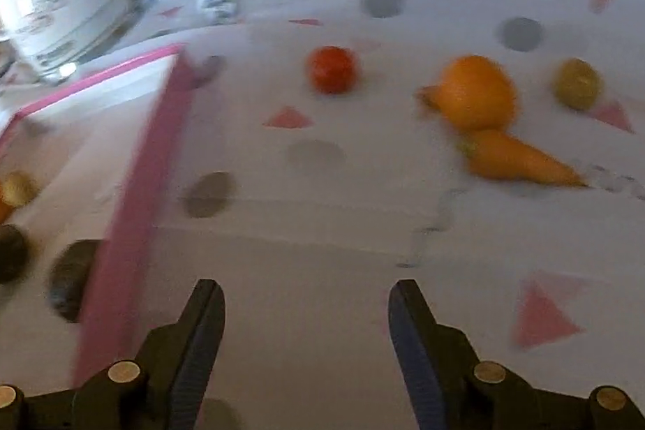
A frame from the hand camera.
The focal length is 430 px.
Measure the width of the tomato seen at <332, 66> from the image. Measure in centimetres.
about 2.8 centimetres
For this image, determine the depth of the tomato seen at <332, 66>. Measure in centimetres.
about 23.4 centimetres
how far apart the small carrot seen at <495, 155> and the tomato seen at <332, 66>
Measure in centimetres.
about 10.5 centimetres
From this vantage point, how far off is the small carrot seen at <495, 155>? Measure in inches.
about 6.7 inches
